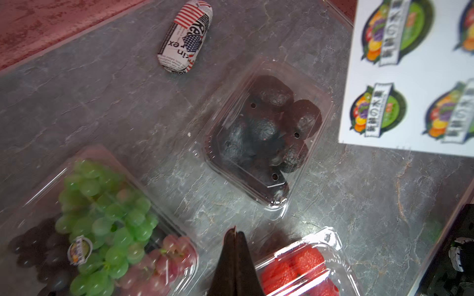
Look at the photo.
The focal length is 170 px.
Camera-wise, the flag-patterned roll at <186, 38> or the round sticker at <80, 250>, which is closer?
[a] the round sticker [b] the flag-patterned roll
-> a
The green-and-purple grape box at <103, 225> — depth?
[a] 17.8 centimetres [b] 31.8 centimetres [c] 9.9 centimetres [d] 5.6 centimetres
-> a
Ignore everything else; how wide is the round sticker at <80, 250>?
[a] 4.7 centimetres [b] 2.2 centimetres
-> b
